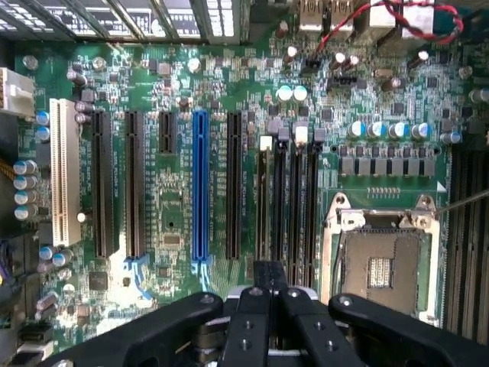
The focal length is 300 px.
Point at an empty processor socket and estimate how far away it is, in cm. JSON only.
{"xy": [377, 267], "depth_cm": 19.6}
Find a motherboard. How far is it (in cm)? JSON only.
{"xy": [176, 221], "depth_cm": 19.4}
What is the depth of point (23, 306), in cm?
17.9
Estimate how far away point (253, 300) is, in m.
0.11
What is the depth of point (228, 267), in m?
0.20
